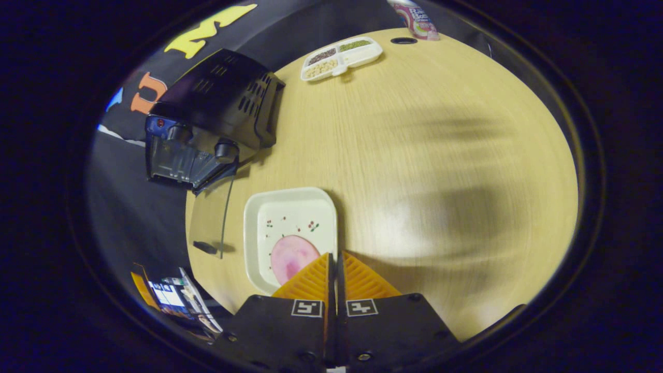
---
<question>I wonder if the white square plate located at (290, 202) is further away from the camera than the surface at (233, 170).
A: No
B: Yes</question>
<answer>A</answer>
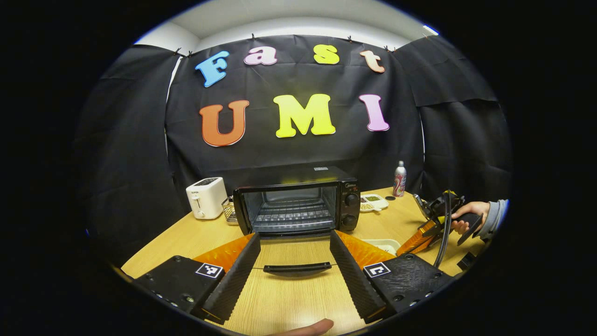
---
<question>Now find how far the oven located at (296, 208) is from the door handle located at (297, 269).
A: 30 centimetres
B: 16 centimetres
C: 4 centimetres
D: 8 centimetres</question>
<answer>A</answer>
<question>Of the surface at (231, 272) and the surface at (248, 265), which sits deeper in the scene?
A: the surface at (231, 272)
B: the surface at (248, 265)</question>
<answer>B</answer>
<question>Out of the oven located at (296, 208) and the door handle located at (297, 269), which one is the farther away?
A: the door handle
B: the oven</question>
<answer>B</answer>
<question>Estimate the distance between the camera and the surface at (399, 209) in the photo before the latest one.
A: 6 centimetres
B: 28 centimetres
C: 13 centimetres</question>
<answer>C</answer>
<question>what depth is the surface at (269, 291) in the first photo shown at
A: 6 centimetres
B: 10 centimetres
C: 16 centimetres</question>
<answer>C</answer>
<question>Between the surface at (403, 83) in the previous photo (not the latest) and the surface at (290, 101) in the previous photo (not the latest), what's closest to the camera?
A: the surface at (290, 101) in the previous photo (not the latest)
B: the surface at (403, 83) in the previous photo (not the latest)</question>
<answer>B</answer>
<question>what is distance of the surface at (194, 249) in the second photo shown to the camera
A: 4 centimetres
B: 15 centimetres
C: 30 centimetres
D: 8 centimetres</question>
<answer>C</answer>
